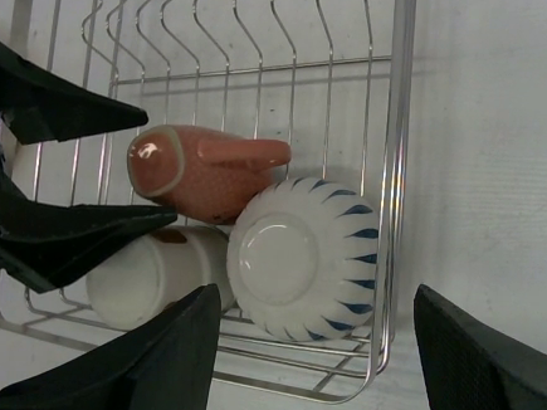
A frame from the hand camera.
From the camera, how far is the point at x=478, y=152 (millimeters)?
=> 324 millimeters.
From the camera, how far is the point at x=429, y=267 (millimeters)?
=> 331 millimeters.
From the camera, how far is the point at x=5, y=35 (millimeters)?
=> 598 millimeters.
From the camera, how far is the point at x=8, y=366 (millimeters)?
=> 534 millimeters.
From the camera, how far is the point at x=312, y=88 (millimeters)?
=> 392 millimeters.
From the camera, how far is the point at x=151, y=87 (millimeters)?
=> 477 millimeters.
